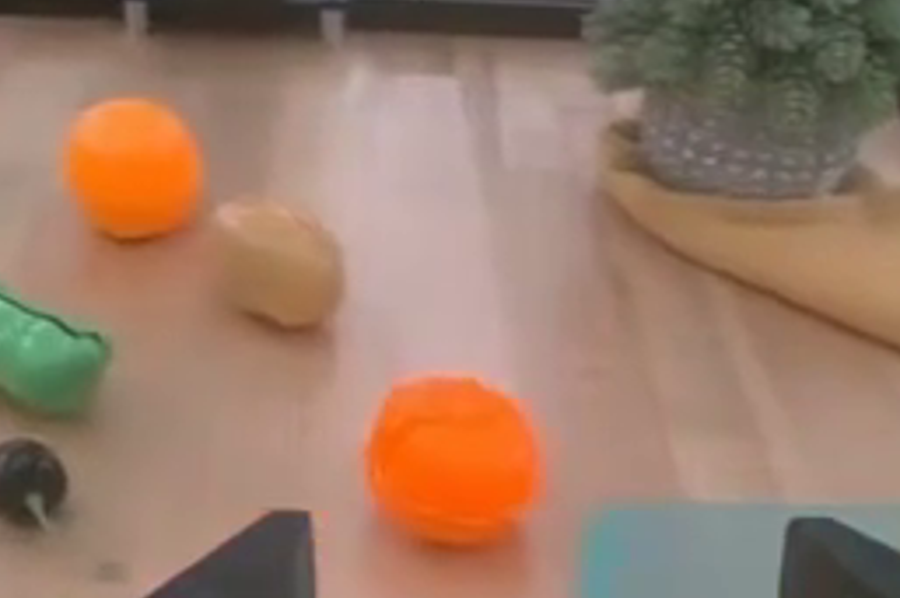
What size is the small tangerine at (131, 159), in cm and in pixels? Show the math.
Real size ≈ 5.5 cm
Edge pixels: (131, 99), (131, 239)
Size in pixels = 239 − 99 = 140 px
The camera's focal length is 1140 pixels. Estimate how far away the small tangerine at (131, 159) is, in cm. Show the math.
Depth = focal length × real size ÷ size in pixels = 1140 × 5.5 ÷ 140 = 44.8 cm
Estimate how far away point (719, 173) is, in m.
0.468
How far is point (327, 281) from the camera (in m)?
0.405
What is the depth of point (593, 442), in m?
0.384
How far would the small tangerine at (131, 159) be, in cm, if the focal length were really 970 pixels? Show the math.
Depth = focal length × real size ÷ size in pixels = 970 × 5.5 ÷ 140 = 38.1 cm
